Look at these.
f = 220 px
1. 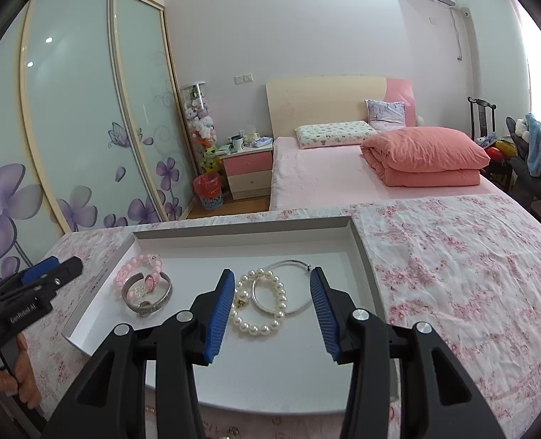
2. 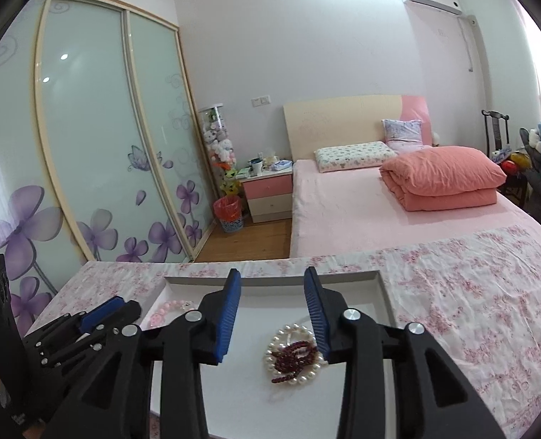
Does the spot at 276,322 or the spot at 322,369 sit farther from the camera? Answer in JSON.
{"result": "spot at 276,322"}
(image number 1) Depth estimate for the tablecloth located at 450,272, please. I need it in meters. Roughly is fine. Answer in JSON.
{"result_m": 0.18}
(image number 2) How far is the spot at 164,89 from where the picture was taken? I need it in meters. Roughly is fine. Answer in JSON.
{"result_m": 1.48}
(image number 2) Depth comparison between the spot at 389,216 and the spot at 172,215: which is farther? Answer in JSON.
{"result": "spot at 172,215"}
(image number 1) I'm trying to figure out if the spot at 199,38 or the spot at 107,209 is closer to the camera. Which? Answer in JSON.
{"result": "spot at 107,209"}
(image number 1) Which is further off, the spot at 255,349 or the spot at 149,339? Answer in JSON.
{"result": "spot at 255,349"}
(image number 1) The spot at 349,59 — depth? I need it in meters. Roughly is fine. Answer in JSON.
{"result_m": 1.59}
